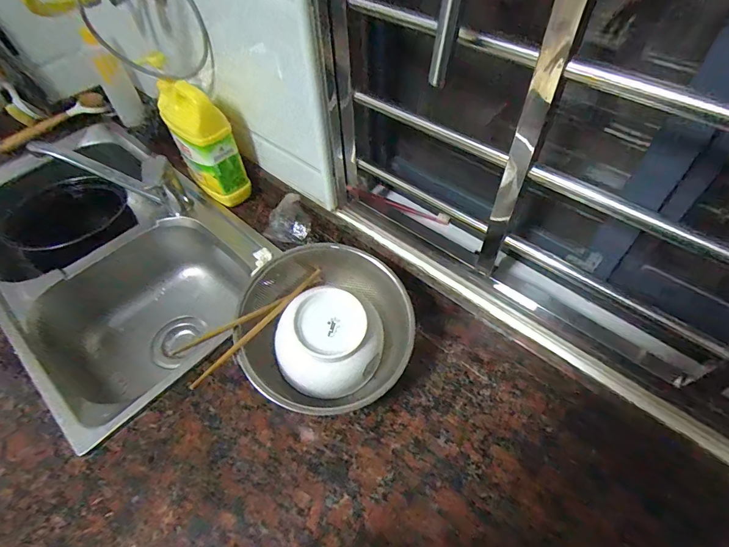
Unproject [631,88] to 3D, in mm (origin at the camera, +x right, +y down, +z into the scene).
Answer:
(212, -147, 318)

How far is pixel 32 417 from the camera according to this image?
1.751 ft

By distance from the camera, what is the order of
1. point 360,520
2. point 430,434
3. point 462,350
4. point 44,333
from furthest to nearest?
point 44,333 > point 462,350 > point 430,434 > point 360,520

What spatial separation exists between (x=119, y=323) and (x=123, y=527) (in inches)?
17.33

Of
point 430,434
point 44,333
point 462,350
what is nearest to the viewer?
point 430,434

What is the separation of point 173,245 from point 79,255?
0.170 metres

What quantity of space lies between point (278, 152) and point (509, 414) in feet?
1.831

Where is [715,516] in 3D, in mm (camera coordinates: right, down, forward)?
(378, 262, 431)

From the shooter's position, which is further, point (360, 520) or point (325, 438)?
point (325, 438)

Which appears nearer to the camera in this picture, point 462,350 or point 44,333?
point 462,350

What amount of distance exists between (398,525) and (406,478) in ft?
0.165

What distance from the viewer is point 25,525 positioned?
1.538 ft

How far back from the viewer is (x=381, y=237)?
66.0 centimetres

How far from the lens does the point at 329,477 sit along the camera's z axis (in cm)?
48.9

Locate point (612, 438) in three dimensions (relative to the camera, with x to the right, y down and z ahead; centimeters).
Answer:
(30.0, 19.9, 48.4)

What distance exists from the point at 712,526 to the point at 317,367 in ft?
1.521

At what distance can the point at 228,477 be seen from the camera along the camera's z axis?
1.615 ft

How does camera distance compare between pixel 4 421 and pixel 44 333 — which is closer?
pixel 4 421

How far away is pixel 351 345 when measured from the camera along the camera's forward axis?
48.5 cm

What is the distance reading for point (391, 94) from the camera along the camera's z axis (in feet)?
1.948

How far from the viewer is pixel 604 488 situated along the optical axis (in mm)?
460

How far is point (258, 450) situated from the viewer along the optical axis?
509 millimetres

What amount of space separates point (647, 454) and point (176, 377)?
607 millimetres
